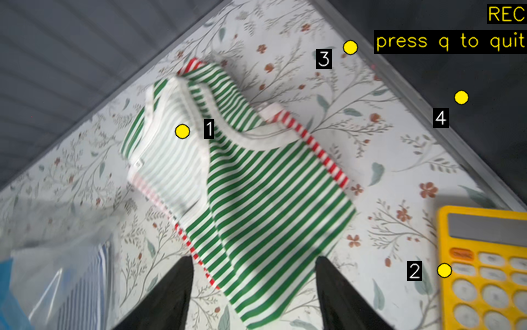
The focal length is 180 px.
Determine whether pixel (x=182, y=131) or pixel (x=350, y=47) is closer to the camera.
pixel (x=182, y=131)
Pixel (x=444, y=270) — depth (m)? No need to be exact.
0.17 m
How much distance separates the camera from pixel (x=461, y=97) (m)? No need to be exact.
0.21 m
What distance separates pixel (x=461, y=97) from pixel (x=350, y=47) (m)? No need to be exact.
0.14 m
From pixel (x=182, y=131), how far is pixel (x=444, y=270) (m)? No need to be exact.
0.30 m
